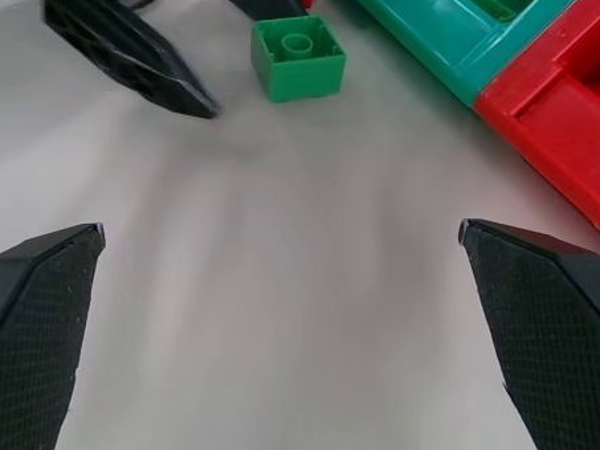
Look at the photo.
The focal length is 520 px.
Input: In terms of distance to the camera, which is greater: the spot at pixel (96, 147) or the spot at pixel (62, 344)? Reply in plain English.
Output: The spot at pixel (96, 147) is further.
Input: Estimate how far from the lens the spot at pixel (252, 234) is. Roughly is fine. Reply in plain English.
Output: The depth is 18 cm.
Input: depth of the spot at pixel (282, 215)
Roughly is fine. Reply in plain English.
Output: That's 18 cm.
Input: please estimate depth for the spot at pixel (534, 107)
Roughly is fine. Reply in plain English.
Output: 18 cm from the camera.
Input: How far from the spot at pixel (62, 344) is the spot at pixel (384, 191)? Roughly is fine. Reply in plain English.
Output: I'd say 14 cm.
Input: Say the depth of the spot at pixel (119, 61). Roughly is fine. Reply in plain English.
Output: It's 18 cm away.
